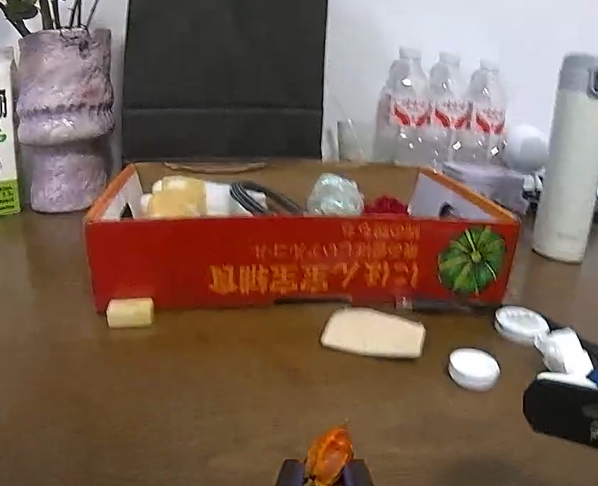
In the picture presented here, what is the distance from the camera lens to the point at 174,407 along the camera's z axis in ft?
0.85

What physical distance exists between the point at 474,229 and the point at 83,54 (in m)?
0.50

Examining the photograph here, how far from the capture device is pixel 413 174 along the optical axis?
0.59 m

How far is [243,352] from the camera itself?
316 mm

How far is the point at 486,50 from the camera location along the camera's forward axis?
75.5 centimetres

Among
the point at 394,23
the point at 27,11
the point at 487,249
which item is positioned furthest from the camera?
the point at 394,23

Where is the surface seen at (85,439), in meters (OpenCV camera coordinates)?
(-0.107, 0.092, 0.232)

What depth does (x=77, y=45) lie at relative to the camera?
0.58 m

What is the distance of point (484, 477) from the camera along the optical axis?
213mm

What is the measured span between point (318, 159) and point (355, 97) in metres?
0.15

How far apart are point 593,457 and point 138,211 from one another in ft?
1.44

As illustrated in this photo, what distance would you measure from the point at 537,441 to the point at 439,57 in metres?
0.65

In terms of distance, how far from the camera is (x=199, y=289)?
36.5cm

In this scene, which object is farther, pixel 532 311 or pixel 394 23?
pixel 394 23

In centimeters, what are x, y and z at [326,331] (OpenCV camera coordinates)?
(1.7, 5.6, 33.2)

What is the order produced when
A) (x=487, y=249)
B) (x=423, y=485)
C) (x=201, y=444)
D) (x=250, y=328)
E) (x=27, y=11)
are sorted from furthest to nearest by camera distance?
1. (x=27, y=11)
2. (x=487, y=249)
3. (x=250, y=328)
4. (x=201, y=444)
5. (x=423, y=485)

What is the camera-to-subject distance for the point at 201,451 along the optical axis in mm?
229

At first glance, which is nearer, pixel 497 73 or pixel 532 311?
pixel 532 311

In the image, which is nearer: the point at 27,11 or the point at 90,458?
the point at 90,458

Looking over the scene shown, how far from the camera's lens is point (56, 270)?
44.4cm

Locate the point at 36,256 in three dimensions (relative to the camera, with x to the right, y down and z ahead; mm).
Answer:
(-262, 4, 482)

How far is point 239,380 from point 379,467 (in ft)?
0.33

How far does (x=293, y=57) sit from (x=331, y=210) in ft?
0.74
